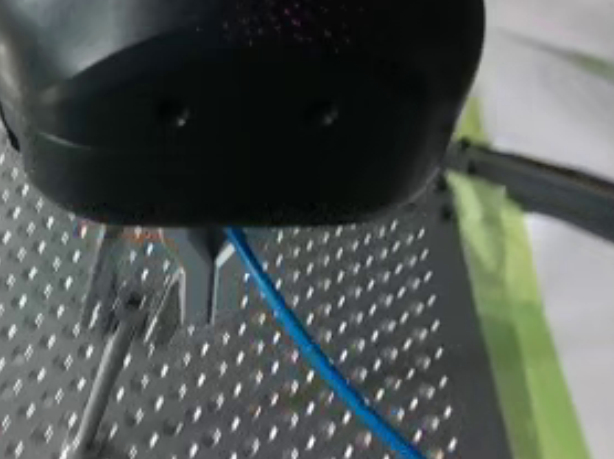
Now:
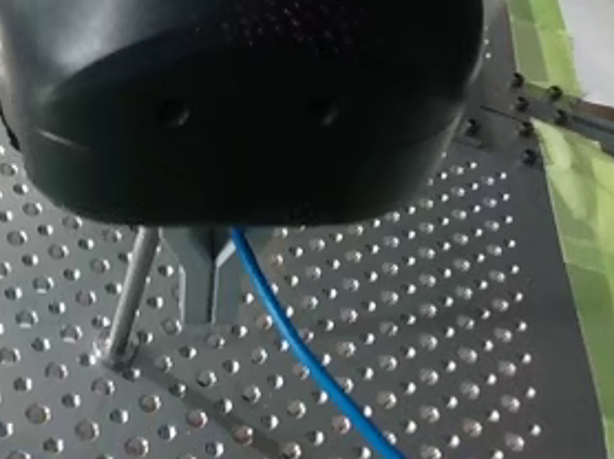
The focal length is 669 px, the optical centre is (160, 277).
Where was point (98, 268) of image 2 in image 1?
[62, 365]
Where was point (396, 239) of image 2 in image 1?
[328, 307]
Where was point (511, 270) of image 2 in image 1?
[432, 326]
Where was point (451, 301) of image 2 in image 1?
[379, 363]
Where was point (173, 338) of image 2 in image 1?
[136, 428]
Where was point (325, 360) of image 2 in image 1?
[272, 434]
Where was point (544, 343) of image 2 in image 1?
[462, 394]
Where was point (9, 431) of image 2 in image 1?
out of view
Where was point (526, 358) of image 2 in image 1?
[448, 411]
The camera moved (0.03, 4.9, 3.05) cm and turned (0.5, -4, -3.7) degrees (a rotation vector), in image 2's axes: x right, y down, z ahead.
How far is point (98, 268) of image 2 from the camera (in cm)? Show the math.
Match in image 1: (62, 365)
Lens distortion: small
Corrected for the turn = (62, 365) rotated by (-0.5, 4, 3.7) degrees = (104, 365)
Parallax in y = 365 - 268 = 97 px
Pixels from centre = 365 - 277 = 88 px
Depth = (focal length * move down - pixels from centre * move ahead) / parallax = (669 * 4.9 - 88 * 3.05) / 97 = (3278.1 - 268.4) / 97 = 3009.7 / 97 = 31.0 cm
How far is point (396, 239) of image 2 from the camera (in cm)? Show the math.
Match in image 1: (328, 307)
Lens distortion: small
Corrected for the turn = (328, 307) rotated by (-0.5, 4, 3.7) degrees = (376, 326)
Parallax in y = 326 - 239 = 87 px
Pixels from centre = 326 - 277 = 49 px
Depth = (focal length * move down - pixels from centre * move ahead) / parallax = (669 * 4.9 - 49 * 3.05) / 87 = (3278.1 - 149.45) / 87 = 3128.65 / 87 = 36.0 cm
